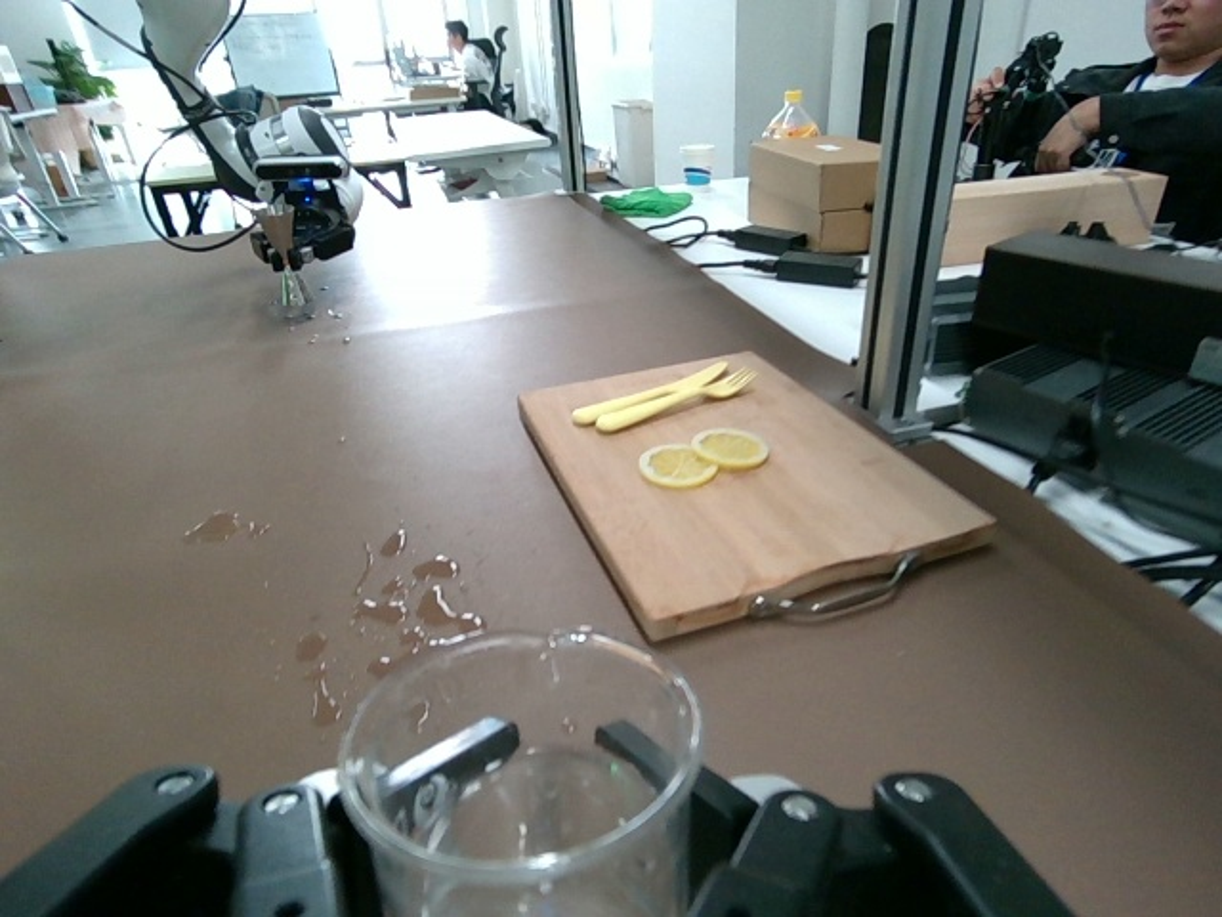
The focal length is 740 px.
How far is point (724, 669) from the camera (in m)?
0.397
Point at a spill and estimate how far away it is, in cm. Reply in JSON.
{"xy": [218, 526], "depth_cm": 54.5}
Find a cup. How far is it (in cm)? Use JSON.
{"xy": [493, 791], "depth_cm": 14.0}
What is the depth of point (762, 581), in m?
0.431
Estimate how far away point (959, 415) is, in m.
0.638
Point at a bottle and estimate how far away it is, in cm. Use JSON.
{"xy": [791, 123], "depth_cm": 131.6}
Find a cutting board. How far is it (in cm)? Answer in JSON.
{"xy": [837, 505], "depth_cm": 49.4}
